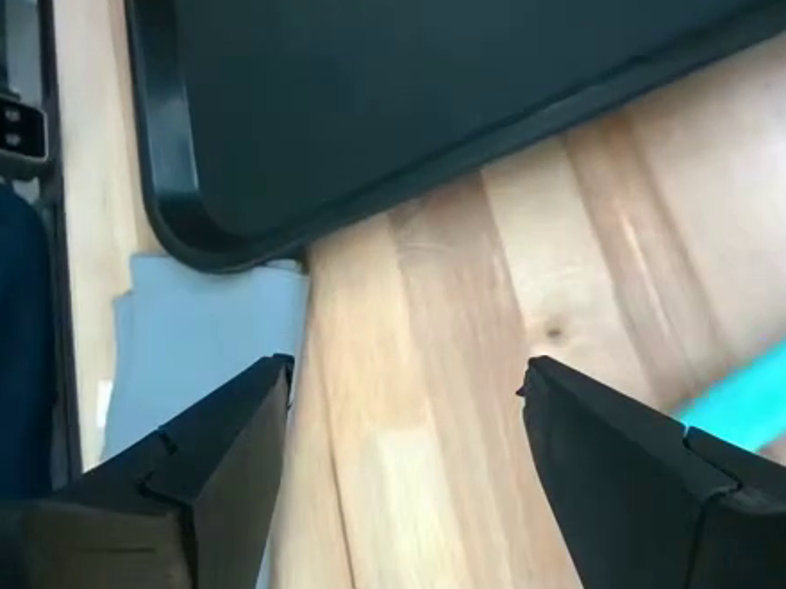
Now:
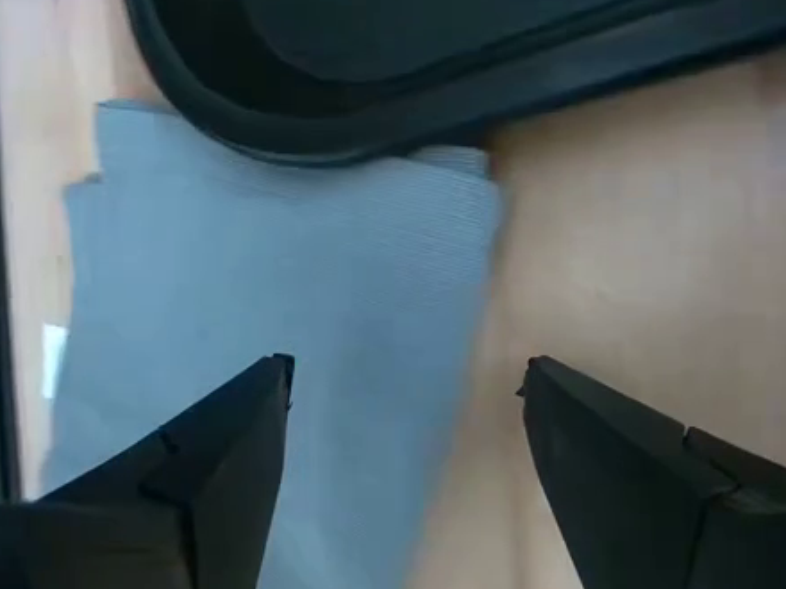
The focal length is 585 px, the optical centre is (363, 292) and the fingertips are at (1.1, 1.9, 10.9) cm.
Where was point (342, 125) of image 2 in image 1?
[243, 253]
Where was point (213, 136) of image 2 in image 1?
[186, 264]
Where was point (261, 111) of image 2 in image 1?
[208, 249]
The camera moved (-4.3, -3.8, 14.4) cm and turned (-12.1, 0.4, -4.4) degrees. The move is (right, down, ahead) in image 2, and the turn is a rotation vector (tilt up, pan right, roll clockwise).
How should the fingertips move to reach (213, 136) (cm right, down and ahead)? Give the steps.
Same point in image 1: (186, 264)
Lens distortion: too large to triangulate
Estimated depth ≈ 14.9 cm
Right of the camera = (x - centre x) · depth / focal length = (213 - 363) · 14.9 / 585 = -3.8 cm
Down from the camera = (y - centre y) · depth / focal length = (136 - 292) · 14.9 / 585 = -4.0 cm
Offset = (right, down, depth) - fingertips = (-3.8, -4.0, 14.9) - (1.1, 1.9, 10.9) = (-4.9, -5.9, 4.0) cm
Would closing now pinch that exact spot? no
